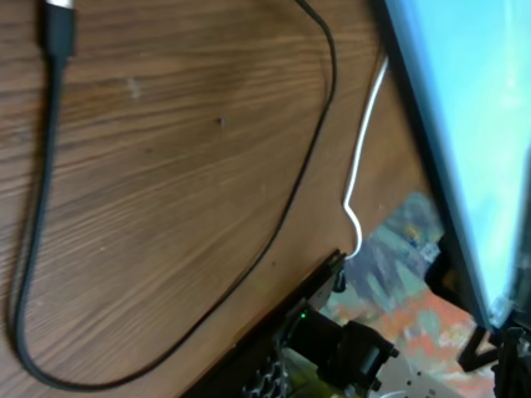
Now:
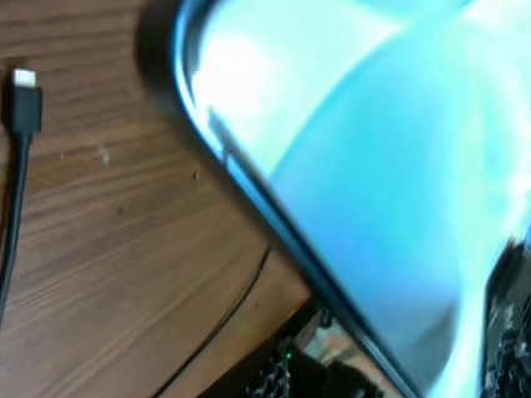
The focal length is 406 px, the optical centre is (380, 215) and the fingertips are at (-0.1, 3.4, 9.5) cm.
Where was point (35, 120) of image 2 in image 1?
[69, 43]
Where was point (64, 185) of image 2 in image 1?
[95, 118]
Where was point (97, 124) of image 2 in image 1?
[127, 56]
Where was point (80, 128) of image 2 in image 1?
[111, 58]
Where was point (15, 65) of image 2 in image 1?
out of view
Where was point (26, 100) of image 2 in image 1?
[61, 20]
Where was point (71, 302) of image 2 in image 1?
[102, 240]
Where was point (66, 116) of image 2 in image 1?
[99, 43]
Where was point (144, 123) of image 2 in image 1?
[172, 60]
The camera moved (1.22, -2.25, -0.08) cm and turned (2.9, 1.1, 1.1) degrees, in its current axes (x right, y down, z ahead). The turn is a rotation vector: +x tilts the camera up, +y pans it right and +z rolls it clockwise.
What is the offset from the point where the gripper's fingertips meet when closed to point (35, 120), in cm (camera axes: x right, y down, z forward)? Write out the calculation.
Match in image 1: (69, 43)
Lens distortion: small
Without the rotation = (69, 43) rotated by (-2.9, -1.1, -1.1) degrees = (60, 70)
Parallax in y = 70 - 120 = -50 px
Pixels from centre = 70 - 215 = -145 px
Depth = (focal length · move down - pixels from centre · move ahead) / parallax = (406 · (-2.25) - (-145) · (-0.08)) / (-50) = (-913.5 - 11.6) / (-50) = -925.1 / (-50) = 18.5 cm
Right of the camera ≈ -16.0 cm
Down from the camera ≈ -4.4 cm
From the fingertips = (right, down, depth) - fingertips = (-16.0, -4.4, 18.5) - (-0.1, 3.4, 9.5) = (-15.9, -7.8, 9.0) cm
If I closed now, would that point be between the fingertips? no
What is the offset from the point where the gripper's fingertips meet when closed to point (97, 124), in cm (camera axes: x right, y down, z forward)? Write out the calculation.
Match in image 1: (127, 56)
Lens distortion: small
Without the rotation = (127, 56) rotated by (-2.9, -1.1, -1.1) degrees = (118, 82)
Parallax in y = 82 - 124 = -42 px
Pixels from centre = 82 - 215 = -133 px
Depth = (focal length · move down - pixels from centre · move ahead) / parallax = (406 · (-2.25) - (-133) · (-0.08)) / (-42) = (-913.5 - 10.64) / (-42) = -924.14 / (-42) = 22.0 cm
Right of the camera ≈ -15.6 cm
Down from the camera ≈ -5.0 cm
From the fingertips = (right, down, depth) - fingertips = (-15.6, -5.0, 22.0) - (-0.1, 3.4, 9.5) = (-15.5, -8.4, 12.5) cm
If I closed now, would that point be between the fingertips? no
